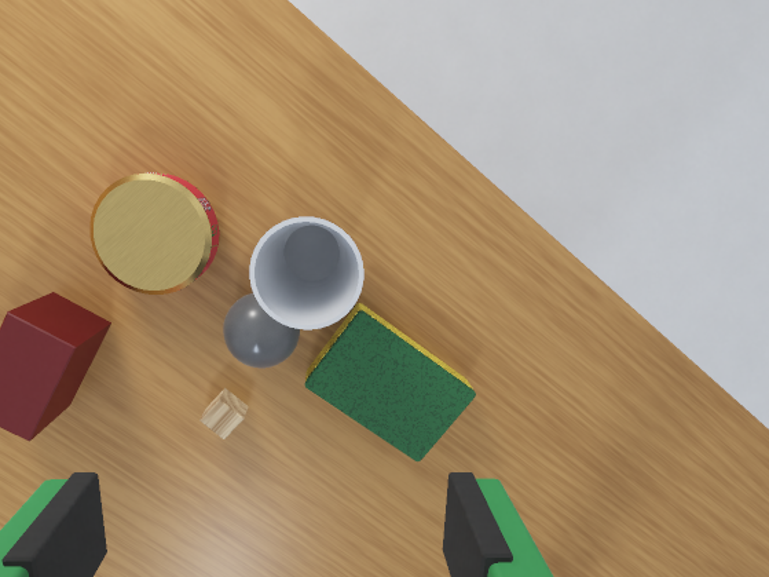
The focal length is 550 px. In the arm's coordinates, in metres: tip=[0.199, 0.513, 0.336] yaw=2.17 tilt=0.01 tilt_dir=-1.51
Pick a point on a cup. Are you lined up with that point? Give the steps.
Cup: pixel (306, 273)
Going straight down, the gripper lands at: (315, 270)
Offset right in the image ≈ -0.007 m
Offset up in the image ≈ -0.003 m
Image right, in the arm's axes = (cos(yaw), sin(yaw)) = (cos(2.17), sin(2.17)) = (-0.564, 0.826)
Image up, in the arm's axes = (-sin(yaw), cos(yaw)) = (-0.826, -0.564)
Move = offset right · image right + offset up · image up = -0.007 · (-0.564, 0.826) + (-0.003) · (-0.826, -0.564) = (0.006, -0.004) m
Target = tip + move = (0.199, 0.513) + (0.006, -0.004) = (0.205, 0.509) m
Length of the move = √(0.006² + (-0.004)²) = 0.007 m
Lined up (within 0.02 m)? 0.007 < 0.02, so yes
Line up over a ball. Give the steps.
Ball: pixel (257, 335)
Going straight down, the gripper lands at: (315, 270)
Offset right in the image ≈ -0.038 m
Offset up in the image ≈ -0.037 m
Image right, in the arm's axes = (cos(yaw), sin(yaw)) = (cos(2.17), sin(2.17)) = (-0.564, 0.826)
Image up, in the arm's axes = (-sin(yaw), cos(yaw)) = (-0.826, -0.564)
Move = offset right · image right + offset up · image up = -0.038 · (-0.564, 0.826) + (-0.037) · (-0.826, -0.564) = (0.052, -0.011) m
Target = tip + move = (0.199, 0.513) + (0.052, -0.011) = (0.251, 0.502) m
Length of the move = √(0.052² + (-0.011)²) = 0.053 m
Lined up already (within 0.02 m)? 0.053 ≥ 0.02, so no
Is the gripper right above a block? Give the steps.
Block: pixel (224, 413)
Going straight down, the gripper lands at: (315, 270)
Offset right in the image ≈ -0.070 m
Offset up in the image ≈ -0.111 m
Image right, in the arm's axes = (cos(yaw), sin(yaw)) = (cos(2.17), sin(2.17)) = (-0.564, 0.826)
Image up, in the arm's axes = (-sin(yaw), cos(yaw)) = (-0.826, -0.564)
Move = offset right · image right + offset up · image up = -0.070 · (-0.564, 0.826) + (-0.111) · (-0.826, -0.564) = (0.131, 0.005) m
Target = tip + move = (0.199, 0.513) + (0.131, 0.005) = (0.330, 0.518) m
Length of the move = √(0.131² + 0.005²) = 0.131 m
Lined up (within 0.02 m)? 0.131 ≥ 0.02, so no
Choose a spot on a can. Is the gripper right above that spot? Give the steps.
Can: pixel (154, 233)
Going straight down, the gripper lands at: (315, 270)
Offset right in the image ≈ -0.111 m
Offset up in the image ≈ 0.030 m
Image right, in the arm's axes = (cos(yaw), sin(yaw)) = (cos(2.17), sin(2.17)) = (-0.564, 0.826)
Image up, in the arm's axes = (-sin(yaw), cos(yaw)) = (-0.826, -0.564)
Move = offset right · image right + offset up · image up = -0.111 · (-0.564, 0.826) + 0.030 · (-0.826, -0.564) = (0.038, -0.109) m
Target = tip + move = (0.199, 0.513) + (0.038, -0.109) = (0.237, 0.404) m
Length of the move = √(0.038² + (-0.109)²) = 0.115 m
Lined up (within 0.02 m)? 0.115 ≥ 0.02, so no
